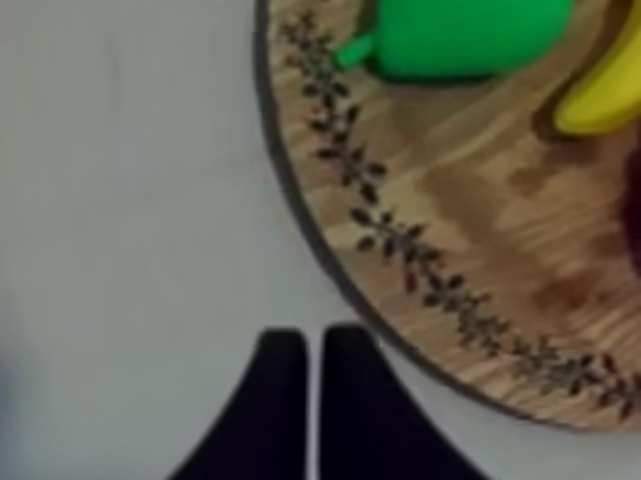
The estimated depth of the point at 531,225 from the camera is 15.6 inches.
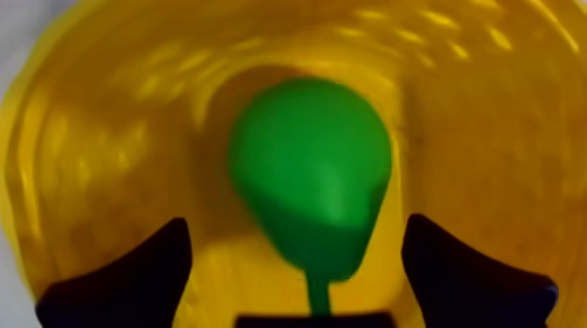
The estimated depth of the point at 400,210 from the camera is 7.0 inches.
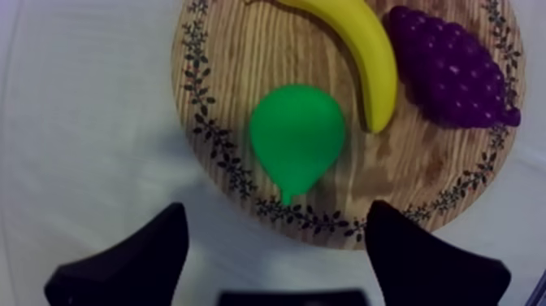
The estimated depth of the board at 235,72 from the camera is 9.9 inches.
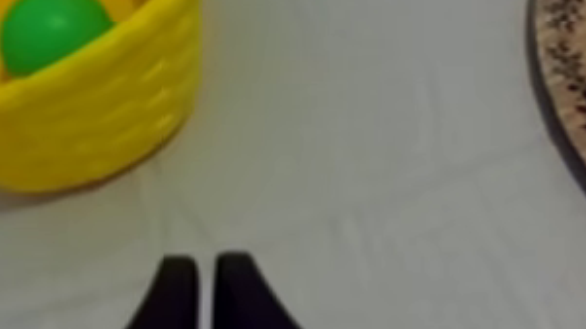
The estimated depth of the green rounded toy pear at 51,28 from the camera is 16.1 inches.
